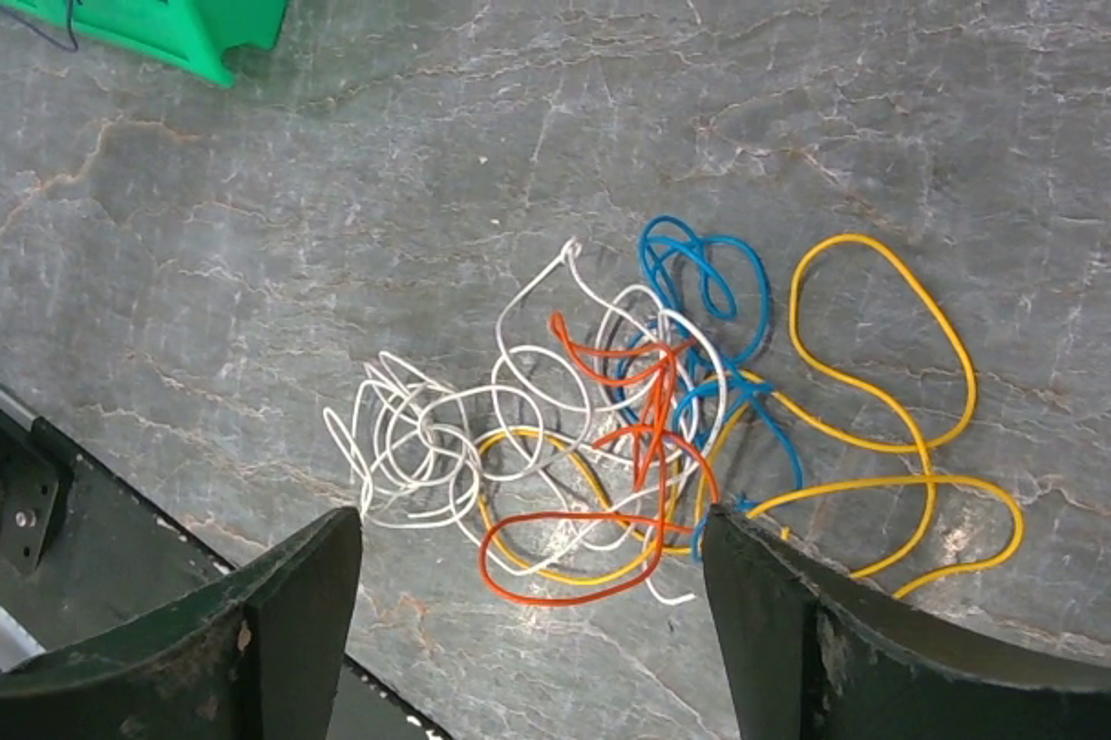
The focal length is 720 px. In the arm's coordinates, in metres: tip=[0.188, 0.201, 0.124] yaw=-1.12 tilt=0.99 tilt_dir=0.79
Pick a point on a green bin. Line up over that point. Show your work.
Green bin: pixel (187, 35)
Where the gripper would land: (671, 498)
Gap right in the image: about -0.186 m
Gap up in the image: about 0.189 m
Image right, in the arm's axes = (cos(yaw), sin(yaw)) = (cos(-1.12), sin(-1.12)) = (0.436, -0.900)
Image up, in the arm's axes = (-sin(yaw), cos(yaw)) = (0.900, 0.436)
Move = gap right * image right + gap up * image up = -0.186 * (0.436, -0.900) + 0.189 * (0.900, 0.436) = (0.089, 0.250) m
Target = tip + move = (0.188, 0.201) + (0.089, 0.250) = (0.277, 0.451) m
Length of the move = sqrt(0.089^2 + 0.250^2) = 0.265 m
Lined up before the move (within 0.02 m)? 0.265 >= 0.02, so no
